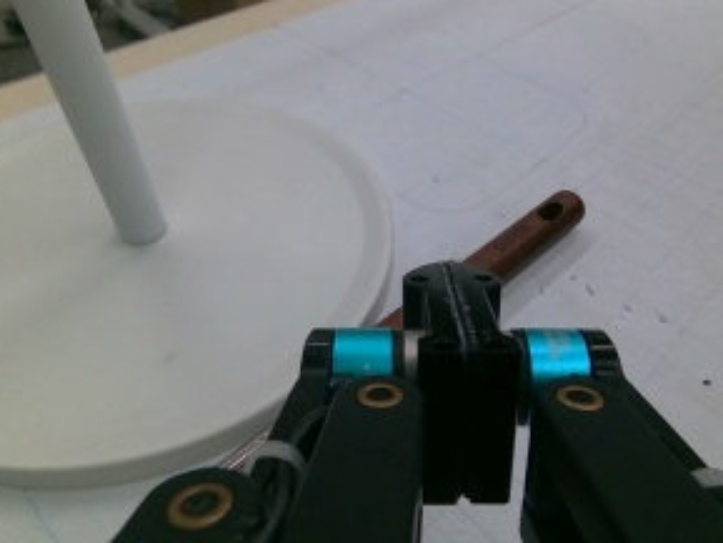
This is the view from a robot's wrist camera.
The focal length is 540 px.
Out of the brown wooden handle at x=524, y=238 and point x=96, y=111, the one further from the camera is the brown wooden handle at x=524, y=238.
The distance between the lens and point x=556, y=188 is 27.1cm.
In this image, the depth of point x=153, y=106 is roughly 30.1cm.
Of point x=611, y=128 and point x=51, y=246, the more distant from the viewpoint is point x=611, y=128.
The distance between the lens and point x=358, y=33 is 38.6cm.
